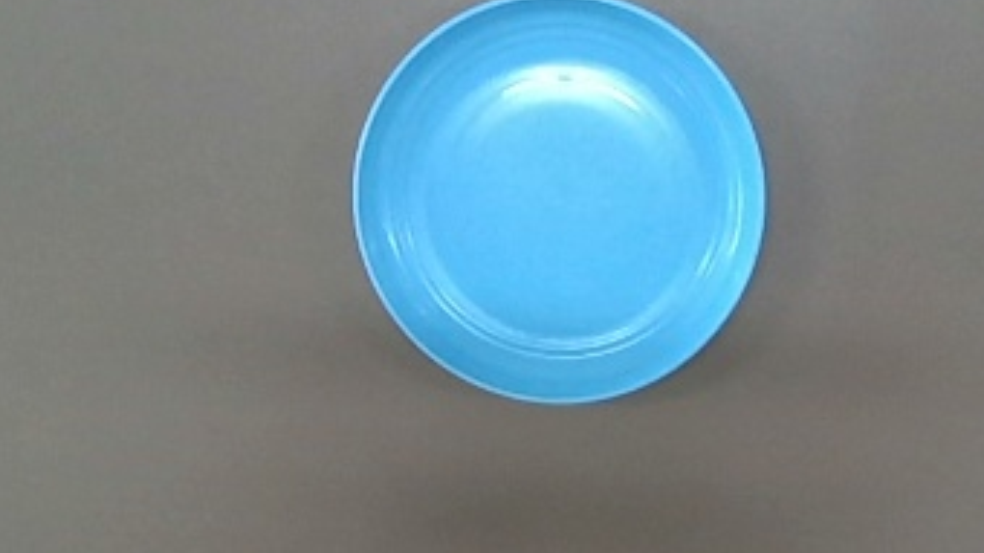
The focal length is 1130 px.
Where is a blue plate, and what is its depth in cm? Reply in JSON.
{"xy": [557, 163], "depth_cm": 55.0}
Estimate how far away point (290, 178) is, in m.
0.564
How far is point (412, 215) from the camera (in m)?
0.554
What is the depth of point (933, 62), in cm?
53.8
